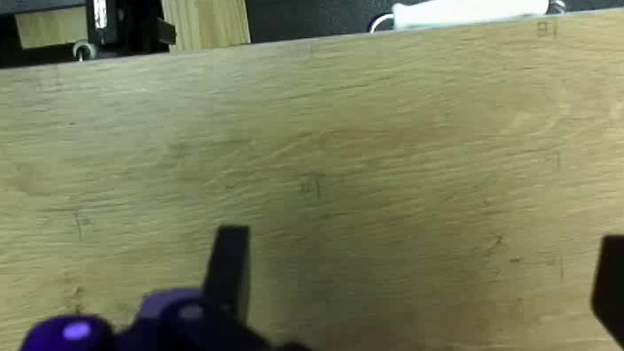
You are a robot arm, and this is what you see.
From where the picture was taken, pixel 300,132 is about 34.3 cm away.
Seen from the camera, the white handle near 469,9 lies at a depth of 37.0 cm.
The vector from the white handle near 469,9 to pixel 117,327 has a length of 26.3 cm.
